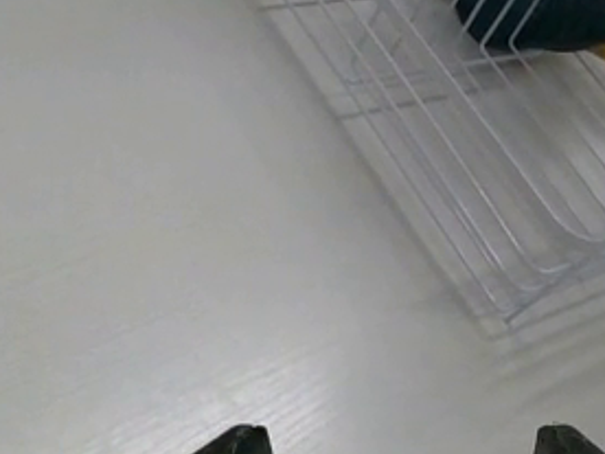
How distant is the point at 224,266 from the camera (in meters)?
0.500

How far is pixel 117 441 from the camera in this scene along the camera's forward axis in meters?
0.417

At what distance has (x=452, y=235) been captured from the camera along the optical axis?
0.564 meters

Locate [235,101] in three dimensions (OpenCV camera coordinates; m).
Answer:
(-0.041, -0.079, 0.586)

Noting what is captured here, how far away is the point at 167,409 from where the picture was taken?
1.424 feet

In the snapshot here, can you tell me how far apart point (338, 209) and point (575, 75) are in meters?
0.292

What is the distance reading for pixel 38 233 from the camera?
482 mm

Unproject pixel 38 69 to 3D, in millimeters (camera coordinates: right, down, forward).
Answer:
(-155, -91, 557)

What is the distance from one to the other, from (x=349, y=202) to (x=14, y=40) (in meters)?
0.223

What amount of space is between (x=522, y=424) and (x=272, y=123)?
0.253m

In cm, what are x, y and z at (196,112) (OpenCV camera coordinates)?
(-6.4, -7.0, 57.0)

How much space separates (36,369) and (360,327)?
0.174 meters

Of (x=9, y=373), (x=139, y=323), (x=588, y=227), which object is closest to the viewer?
(x=9, y=373)

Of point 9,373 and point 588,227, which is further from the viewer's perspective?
point 588,227

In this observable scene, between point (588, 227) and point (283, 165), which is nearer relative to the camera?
point (283, 165)

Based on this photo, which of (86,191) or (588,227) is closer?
(86,191)

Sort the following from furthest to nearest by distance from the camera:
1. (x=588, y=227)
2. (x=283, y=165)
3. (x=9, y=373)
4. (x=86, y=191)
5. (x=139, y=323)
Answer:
(x=588, y=227) > (x=283, y=165) > (x=86, y=191) > (x=139, y=323) > (x=9, y=373)

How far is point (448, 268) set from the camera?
1.784 feet

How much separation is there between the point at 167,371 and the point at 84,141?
0.158 metres

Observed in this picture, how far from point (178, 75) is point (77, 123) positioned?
8.1 centimetres

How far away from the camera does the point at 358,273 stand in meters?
0.522

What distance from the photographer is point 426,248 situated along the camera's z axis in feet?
1.801

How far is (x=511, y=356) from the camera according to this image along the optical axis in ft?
1.677
